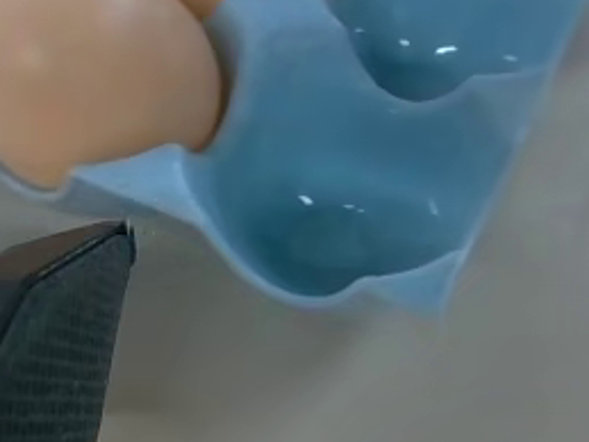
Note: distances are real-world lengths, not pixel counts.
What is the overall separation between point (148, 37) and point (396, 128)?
4.4 centimetres

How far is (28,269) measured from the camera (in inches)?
3.15

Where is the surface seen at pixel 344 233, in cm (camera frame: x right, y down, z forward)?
(0.9, 0.2, 15.4)

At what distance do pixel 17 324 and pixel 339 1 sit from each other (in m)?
0.112

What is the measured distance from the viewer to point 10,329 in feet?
0.234

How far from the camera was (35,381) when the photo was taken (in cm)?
7.6

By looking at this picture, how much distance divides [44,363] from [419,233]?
3.26 inches

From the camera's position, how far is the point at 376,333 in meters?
0.150

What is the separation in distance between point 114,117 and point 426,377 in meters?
0.063

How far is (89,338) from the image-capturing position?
9.1 centimetres

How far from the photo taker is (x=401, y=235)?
0.151 metres

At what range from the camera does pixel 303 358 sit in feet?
0.478

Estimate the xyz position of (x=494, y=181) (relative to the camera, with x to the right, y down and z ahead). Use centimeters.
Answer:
(3.1, -0.6, 13.7)

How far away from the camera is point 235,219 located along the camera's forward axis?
0.139 meters

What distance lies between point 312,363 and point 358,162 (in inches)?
1.40

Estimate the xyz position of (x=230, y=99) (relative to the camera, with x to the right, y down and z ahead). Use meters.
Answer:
(-0.010, -0.020, 0.149)

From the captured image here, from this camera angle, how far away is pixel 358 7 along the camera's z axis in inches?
6.72
